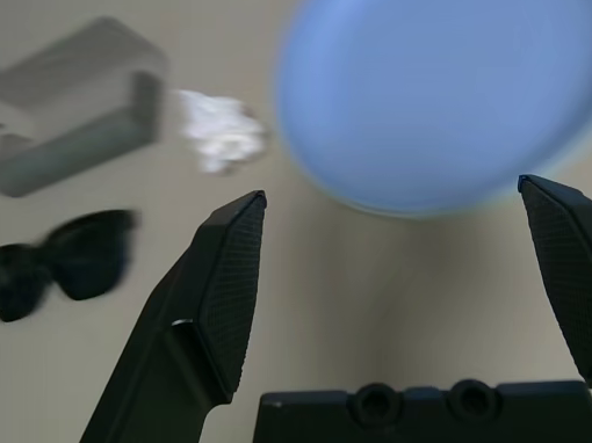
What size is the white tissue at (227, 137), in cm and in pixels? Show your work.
Physical span ≈ 4.7 cm
Opposite edges: (206, 95), (239, 162)
Span in pixels = √((239 - 206)² + (162 - 95)²) = 75 px
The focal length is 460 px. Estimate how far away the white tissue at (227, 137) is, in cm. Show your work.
Depth = focal length × physical span / span in pixels = 460 × 4.7 / 75 = 28.8 cm
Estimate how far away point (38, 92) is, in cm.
39.8
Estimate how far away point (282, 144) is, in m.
0.289
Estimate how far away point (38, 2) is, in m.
0.463
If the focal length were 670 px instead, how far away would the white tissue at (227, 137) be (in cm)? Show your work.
Depth = focal length × physical span / span in pixels = 670 × 4.7 / 75 = 42.0 cm
